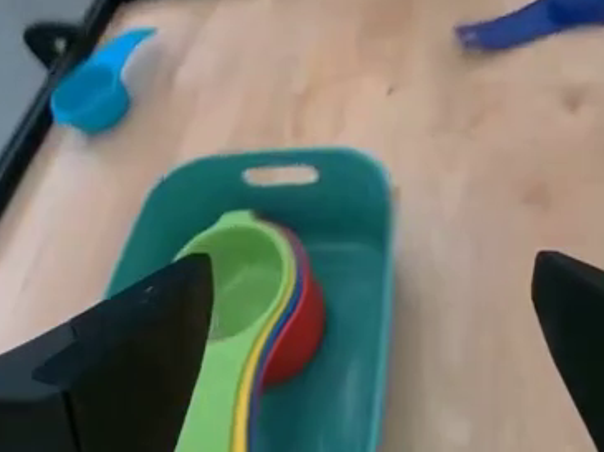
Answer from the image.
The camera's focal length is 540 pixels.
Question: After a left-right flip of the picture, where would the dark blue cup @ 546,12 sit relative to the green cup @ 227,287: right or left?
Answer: left

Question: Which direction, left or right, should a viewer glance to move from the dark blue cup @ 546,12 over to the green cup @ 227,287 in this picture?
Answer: left

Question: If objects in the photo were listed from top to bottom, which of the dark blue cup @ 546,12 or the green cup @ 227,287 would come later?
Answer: the green cup

